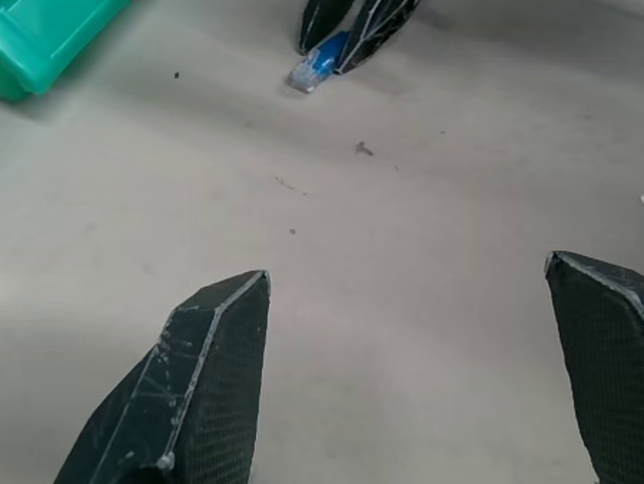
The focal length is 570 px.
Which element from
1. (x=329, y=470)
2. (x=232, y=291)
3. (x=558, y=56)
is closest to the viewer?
(x=232, y=291)

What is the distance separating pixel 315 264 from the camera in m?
0.192

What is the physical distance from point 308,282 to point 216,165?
6.2 cm

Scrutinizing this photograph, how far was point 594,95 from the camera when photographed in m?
0.256

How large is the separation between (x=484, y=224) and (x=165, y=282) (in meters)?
0.114

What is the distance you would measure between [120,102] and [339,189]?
0.096m

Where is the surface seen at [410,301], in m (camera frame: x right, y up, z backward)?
(0.029, -0.020, -0.184)

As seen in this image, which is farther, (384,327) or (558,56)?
(558,56)

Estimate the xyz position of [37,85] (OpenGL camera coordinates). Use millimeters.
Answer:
(-103, 57, -212)

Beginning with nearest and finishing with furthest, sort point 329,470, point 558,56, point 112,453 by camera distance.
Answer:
1. point 112,453
2. point 329,470
3. point 558,56

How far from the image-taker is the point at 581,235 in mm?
207

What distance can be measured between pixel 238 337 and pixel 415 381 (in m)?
0.100

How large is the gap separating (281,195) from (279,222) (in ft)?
0.041

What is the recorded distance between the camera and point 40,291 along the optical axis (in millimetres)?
181

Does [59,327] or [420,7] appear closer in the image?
[59,327]

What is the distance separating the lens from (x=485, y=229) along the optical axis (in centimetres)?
20.5

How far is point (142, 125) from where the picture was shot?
0.225m

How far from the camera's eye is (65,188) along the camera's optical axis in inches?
8.07

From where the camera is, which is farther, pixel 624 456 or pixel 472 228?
pixel 472 228

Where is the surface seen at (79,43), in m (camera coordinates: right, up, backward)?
(-0.094, 0.077, -0.225)

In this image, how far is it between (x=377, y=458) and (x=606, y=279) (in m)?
0.098

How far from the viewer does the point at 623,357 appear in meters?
0.072

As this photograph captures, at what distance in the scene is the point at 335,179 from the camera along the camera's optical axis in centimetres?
21.5
